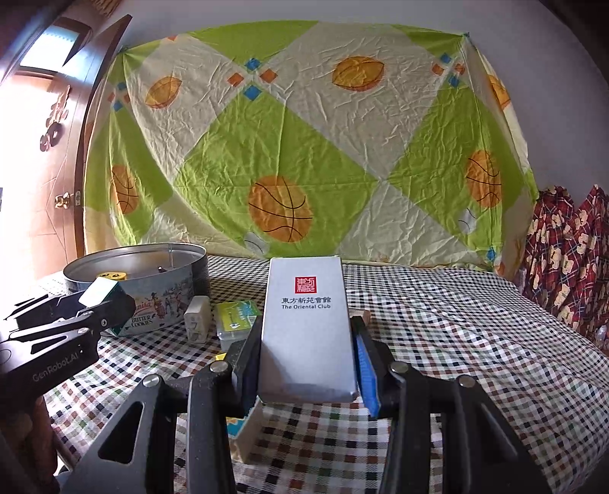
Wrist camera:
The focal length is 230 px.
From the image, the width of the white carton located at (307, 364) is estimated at 4 centimeters.
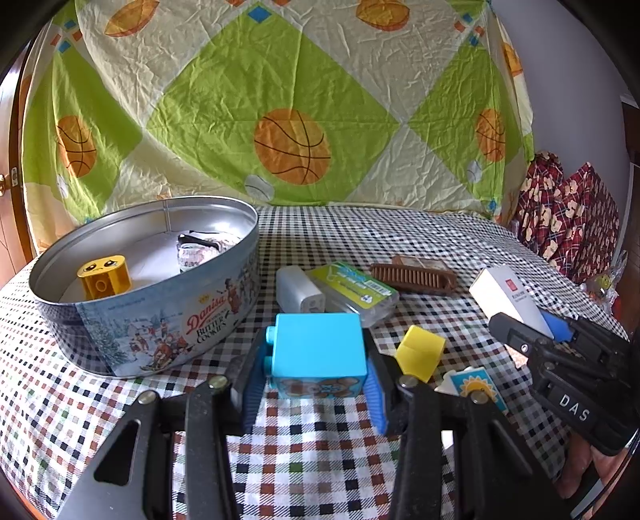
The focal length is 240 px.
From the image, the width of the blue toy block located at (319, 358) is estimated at 4 centimeters.
